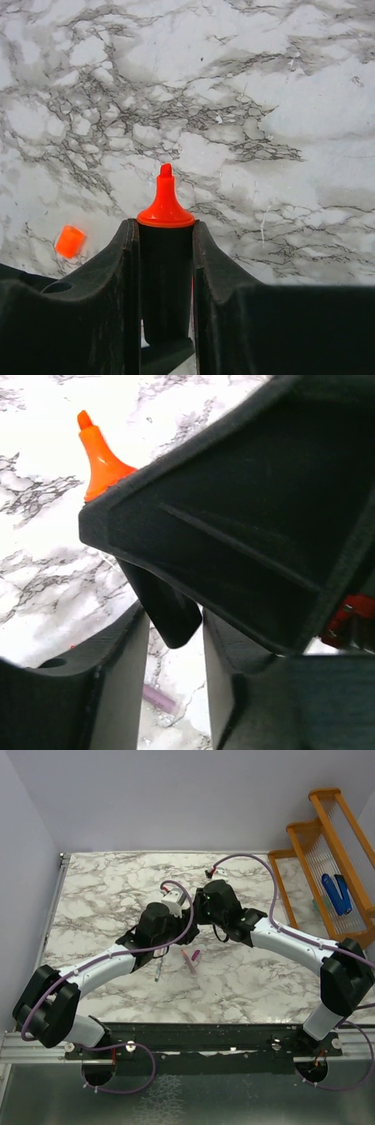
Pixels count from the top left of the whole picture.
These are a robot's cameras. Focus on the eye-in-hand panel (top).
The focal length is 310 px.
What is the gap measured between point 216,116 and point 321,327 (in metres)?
0.300

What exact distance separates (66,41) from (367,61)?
13.98 inches

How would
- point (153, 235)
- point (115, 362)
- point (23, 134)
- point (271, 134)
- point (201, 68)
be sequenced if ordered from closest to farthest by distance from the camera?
1. point (115, 362)
2. point (153, 235)
3. point (271, 134)
4. point (201, 68)
5. point (23, 134)

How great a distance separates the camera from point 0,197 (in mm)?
413

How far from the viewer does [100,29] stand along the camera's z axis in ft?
1.261

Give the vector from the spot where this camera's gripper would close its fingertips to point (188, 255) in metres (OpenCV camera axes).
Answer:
(0.010, 0.011, -0.007)

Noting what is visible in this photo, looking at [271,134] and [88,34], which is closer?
[271,134]

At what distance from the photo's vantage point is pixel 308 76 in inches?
11.43

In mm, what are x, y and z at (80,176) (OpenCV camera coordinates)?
(-131, -14, 370)

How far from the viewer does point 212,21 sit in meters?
0.332

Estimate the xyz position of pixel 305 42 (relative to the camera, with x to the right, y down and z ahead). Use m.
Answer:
(0.113, -0.139, 0.295)

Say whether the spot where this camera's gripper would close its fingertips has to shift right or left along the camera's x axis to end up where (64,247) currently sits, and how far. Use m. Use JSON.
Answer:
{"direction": "left", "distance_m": 0.134}

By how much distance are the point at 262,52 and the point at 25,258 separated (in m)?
0.371

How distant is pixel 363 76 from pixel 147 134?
217mm

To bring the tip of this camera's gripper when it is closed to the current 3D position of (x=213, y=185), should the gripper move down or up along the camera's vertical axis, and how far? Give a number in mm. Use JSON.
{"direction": "up", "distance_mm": 23}

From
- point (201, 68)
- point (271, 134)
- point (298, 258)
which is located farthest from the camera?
point (201, 68)

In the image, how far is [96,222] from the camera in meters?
0.354

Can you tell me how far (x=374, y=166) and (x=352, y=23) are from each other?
0.135 m

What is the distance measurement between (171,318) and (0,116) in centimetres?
41.8

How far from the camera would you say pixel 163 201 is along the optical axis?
5.34 inches

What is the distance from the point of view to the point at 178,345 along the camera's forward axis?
15.4 cm

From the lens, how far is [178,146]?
32.9cm

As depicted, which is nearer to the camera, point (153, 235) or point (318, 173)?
point (153, 235)

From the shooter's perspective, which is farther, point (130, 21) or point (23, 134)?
point (23, 134)

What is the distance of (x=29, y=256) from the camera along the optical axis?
384mm

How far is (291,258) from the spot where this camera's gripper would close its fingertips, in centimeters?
17.0

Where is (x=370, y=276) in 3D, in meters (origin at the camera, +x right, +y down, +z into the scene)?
(0.152, 0.074, 0.255)
